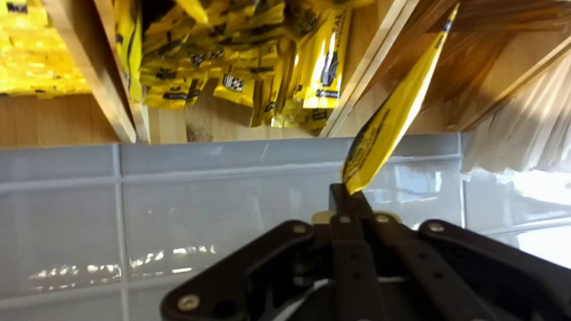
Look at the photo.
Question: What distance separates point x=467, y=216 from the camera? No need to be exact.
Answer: roughly 17 in

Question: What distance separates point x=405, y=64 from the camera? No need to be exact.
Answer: roughly 13 in

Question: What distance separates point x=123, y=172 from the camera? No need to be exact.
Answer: roughly 13 in

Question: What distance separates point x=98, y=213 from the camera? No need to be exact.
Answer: roughly 12 in

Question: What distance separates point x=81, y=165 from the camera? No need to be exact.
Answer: roughly 12 in

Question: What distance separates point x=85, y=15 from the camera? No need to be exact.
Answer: roughly 6 in

